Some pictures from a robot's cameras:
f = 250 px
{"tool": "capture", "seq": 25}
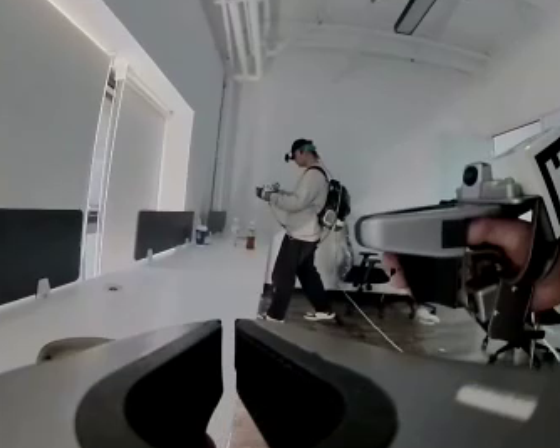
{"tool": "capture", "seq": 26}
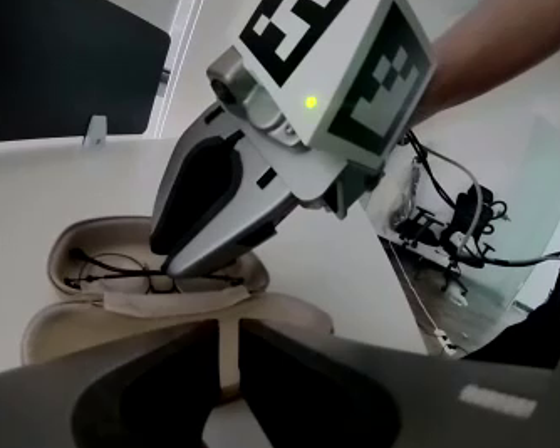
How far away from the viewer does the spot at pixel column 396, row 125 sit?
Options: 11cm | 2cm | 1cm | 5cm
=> 11cm
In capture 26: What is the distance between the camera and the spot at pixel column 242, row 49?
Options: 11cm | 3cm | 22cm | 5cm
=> 11cm
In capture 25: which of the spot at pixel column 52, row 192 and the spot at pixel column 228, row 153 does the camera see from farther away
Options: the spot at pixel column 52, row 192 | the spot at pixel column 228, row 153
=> the spot at pixel column 228, row 153
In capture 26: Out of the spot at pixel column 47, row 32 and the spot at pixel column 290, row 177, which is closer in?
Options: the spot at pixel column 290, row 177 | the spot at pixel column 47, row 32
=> the spot at pixel column 290, row 177
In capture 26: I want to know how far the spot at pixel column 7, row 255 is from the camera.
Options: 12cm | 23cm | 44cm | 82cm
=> 12cm
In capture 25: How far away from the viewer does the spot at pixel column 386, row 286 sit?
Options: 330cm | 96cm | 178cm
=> 330cm
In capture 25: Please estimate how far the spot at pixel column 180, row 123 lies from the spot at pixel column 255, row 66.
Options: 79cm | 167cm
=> 167cm
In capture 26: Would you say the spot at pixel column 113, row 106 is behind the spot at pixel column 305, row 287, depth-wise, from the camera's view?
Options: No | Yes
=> Yes
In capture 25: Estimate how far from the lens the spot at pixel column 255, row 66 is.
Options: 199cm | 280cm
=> 280cm
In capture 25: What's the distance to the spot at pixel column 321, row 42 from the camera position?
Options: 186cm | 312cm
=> 312cm
